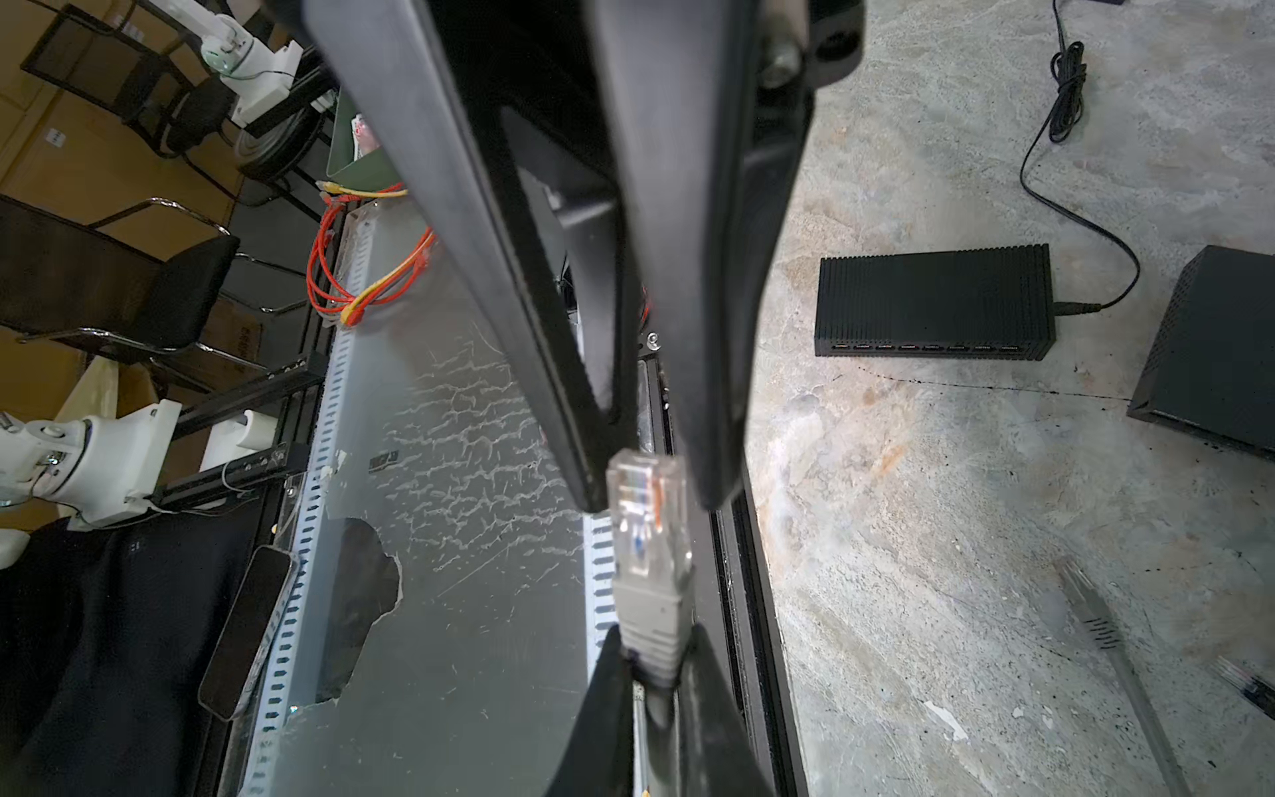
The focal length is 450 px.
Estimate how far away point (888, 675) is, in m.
0.27
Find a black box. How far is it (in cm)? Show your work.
Position in the image: (932, 303)
Endpoints: (935, 252), (935, 356)
Size in the image = 356 − 252 = 104 px
Physical size ≈ 6.9 cm
Distance = focal length × physical size ÷ size in the image = 450 × 6.9 ÷ 104 = 29.9 cm
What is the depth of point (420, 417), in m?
0.49
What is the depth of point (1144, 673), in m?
0.23
